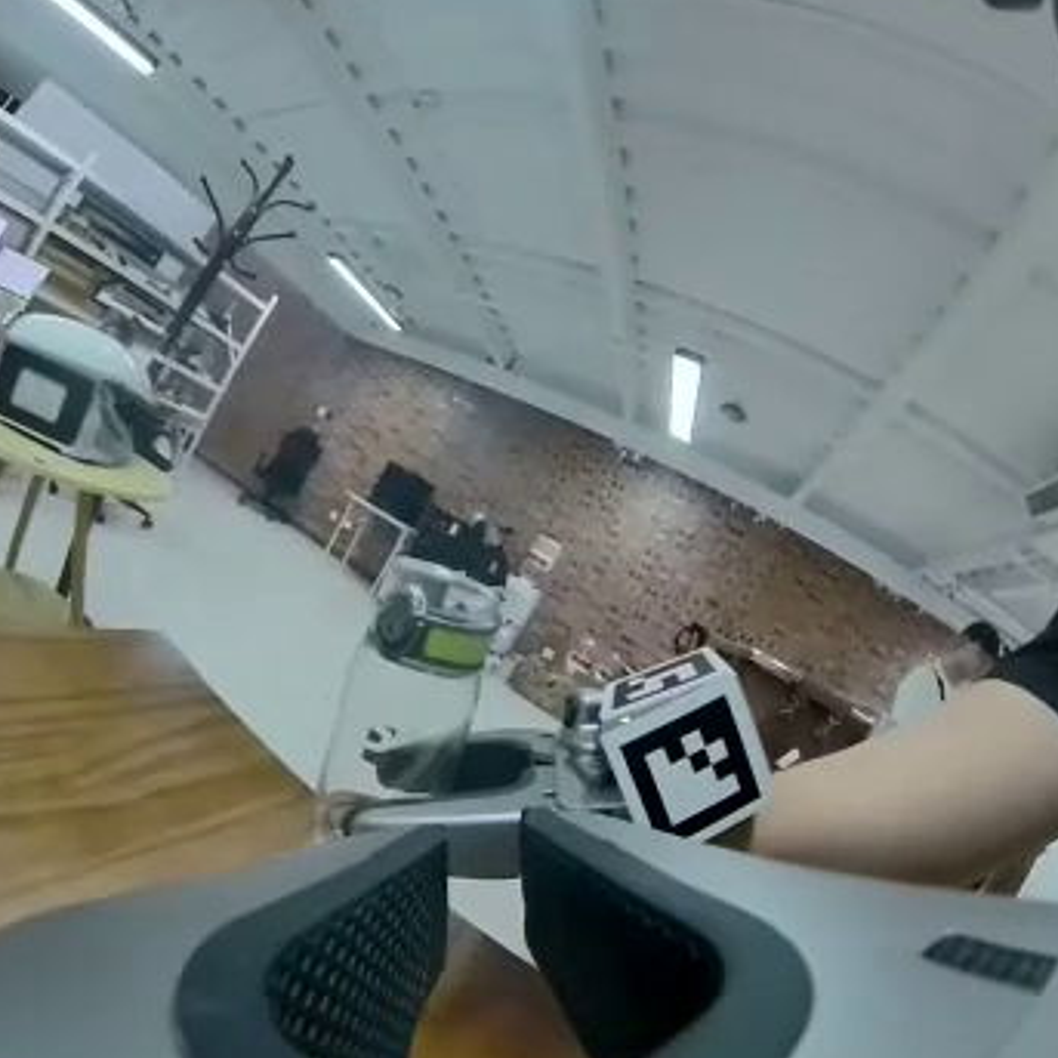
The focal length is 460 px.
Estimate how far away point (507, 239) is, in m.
2.744
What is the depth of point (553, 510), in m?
4.300
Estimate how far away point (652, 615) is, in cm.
397.6
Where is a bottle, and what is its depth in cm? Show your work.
Position in the image: (405, 714)
Opposite edges: (344, 694), (469, 727)
Span in the image = sqrt((469 - 344)^2 + (727 - 694)^2) = 129 px
Physical span ≈ 6.6 cm
Distance = focal length * physical span / span in the image = 460 * 6.6 / 129 = 23.5 cm
